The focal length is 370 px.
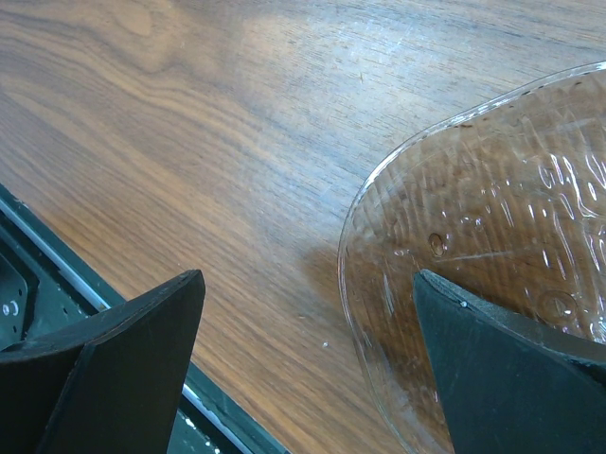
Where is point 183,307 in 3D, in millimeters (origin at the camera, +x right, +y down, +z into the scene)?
(-43, 25, 126)

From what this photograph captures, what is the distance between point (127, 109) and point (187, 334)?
0.551 feet

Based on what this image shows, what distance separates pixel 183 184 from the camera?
0.704 feet

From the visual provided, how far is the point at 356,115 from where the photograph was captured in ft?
0.518

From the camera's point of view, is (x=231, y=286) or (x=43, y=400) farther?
(x=231, y=286)

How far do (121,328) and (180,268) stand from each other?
0.142 m

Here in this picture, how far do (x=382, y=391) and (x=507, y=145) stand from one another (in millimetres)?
116

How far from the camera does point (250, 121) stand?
18.5 centimetres

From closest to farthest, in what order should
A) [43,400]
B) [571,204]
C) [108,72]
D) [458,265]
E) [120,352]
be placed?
1. [43,400]
2. [120,352]
3. [571,204]
4. [458,265]
5. [108,72]

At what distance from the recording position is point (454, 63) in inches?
5.38

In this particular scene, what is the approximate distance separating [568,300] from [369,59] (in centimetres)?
11.8

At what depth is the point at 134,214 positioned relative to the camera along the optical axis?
24.0cm

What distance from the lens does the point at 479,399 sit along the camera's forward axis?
0.092 meters

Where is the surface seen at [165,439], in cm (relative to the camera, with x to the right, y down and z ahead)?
(-4.4, 6.2, 11.1)

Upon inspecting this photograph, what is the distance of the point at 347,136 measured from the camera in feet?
0.527

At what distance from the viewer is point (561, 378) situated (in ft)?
0.202

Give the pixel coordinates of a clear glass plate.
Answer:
(492, 235)

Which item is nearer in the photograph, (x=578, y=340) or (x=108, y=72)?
(x=578, y=340)
